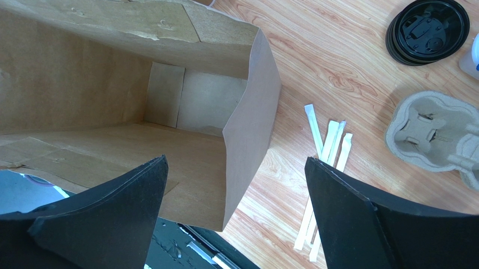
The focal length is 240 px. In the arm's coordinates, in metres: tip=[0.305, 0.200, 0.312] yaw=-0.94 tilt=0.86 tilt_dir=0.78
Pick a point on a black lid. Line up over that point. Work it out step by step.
Black lid: pixel (428, 29)
Spot straight below the gripper: (266, 137)
Error right in the picture ≈ 0.238 m
Error up in the picture ≈ 0.160 m
Picture right, in the arm's axes = (cos(yaw), sin(yaw)) = (cos(-0.94), sin(-0.94)) = (0.590, -0.808)
Picture up, in the arm's axes = (-sin(yaw), cos(yaw)) = (0.808, 0.590)
Move = error right × picture right + error up × picture up = 0.238 × (0.590, -0.808) + 0.160 × (0.808, 0.590) = (0.270, -0.098) m
Goal = tip + move = (0.305, 0.200) + (0.270, -0.098) = (0.575, 0.102) m
Distance to move = √(0.270² + (-0.098)²) = 0.287 m
Lined up already (within 0.02 m)? 0.287 ≥ 0.02, so no
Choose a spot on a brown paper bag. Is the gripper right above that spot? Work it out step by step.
Brown paper bag: pixel (140, 79)
Spot straight below the gripper: (266, 137)
Error right in the picture ≈ -0.227 m
Error up in the picture ≈ 0.109 m
Picture right, in the arm's axes = (cos(yaw), sin(yaw)) = (cos(-0.94), sin(-0.94)) = (0.590, -0.808)
Picture up, in the arm's axes = (-sin(yaw), cos(yaw)) = (0.808, 0.590)
Move = error right × picture right + error up × picture up = -0.227 × (0.590, -0.808) + 0.109 × (0.808, 0.590) = (-0.046, 0.248) m
Goal = tip + move = (0.305, 0.200) + (-0.046, 0.248) = (0.259, 0.448) m
Distance to move = √((-0.046)² + 0.248²) = 0.252 m
Lined up (within 0.02 m)? 0.252 ≥ 0.02, so no
